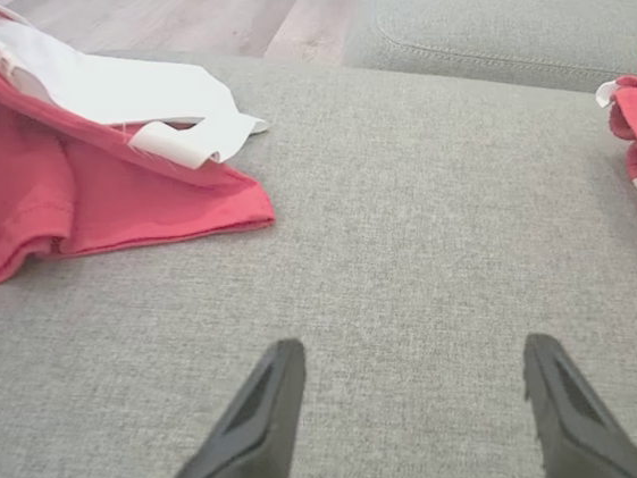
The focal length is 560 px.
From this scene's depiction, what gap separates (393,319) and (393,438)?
49 millimetres

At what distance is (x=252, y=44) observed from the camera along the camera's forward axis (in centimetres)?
152.9

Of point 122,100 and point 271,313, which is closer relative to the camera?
point 271,313

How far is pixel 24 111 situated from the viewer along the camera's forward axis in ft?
0.761

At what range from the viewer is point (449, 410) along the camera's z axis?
170 mm

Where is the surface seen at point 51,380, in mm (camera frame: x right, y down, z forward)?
(-85, 46, 188)

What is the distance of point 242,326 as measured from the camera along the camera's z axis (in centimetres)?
20.2

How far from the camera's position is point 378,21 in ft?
2.093

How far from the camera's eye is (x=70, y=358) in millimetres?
195

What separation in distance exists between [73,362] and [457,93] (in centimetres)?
28.8

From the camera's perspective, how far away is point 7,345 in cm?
20.1

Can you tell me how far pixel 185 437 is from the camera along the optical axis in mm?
170

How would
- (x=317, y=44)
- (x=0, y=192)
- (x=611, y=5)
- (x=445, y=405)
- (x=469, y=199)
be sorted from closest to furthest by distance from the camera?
(x=445, y=405) → (x=0, y=192) → (x=469, y=199) → (x=611, y=5) → (x=317, y=44)

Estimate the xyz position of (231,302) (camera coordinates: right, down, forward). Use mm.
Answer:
(-32, 24, 211)

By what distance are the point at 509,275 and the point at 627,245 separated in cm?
6.2

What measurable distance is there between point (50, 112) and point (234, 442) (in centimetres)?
19.1

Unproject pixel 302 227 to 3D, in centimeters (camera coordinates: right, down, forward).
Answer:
(-0.6, -0.4, 24.5)

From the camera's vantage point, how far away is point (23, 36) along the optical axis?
0.909ft

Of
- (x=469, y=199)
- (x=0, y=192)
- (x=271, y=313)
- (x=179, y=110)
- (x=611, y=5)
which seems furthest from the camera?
(x=611, y=5)

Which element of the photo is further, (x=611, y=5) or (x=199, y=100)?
(x=611, y=5)

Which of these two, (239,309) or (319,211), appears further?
(319,211)

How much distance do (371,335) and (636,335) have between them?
9.9 cm

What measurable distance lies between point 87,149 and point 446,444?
18.8 centimetres
